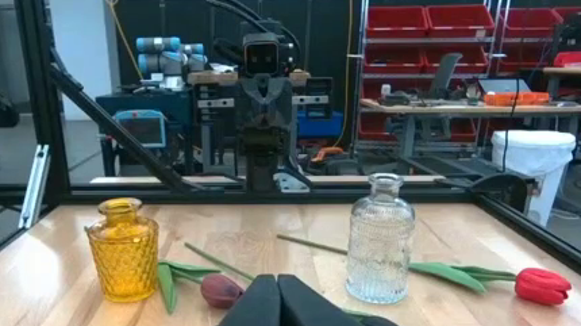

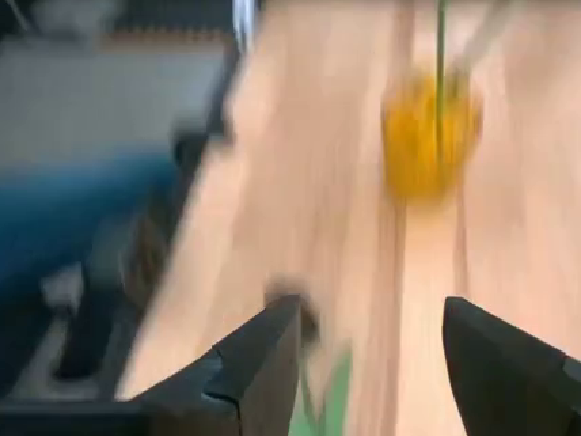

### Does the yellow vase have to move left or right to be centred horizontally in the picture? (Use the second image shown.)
left

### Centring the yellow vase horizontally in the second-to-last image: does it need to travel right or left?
right

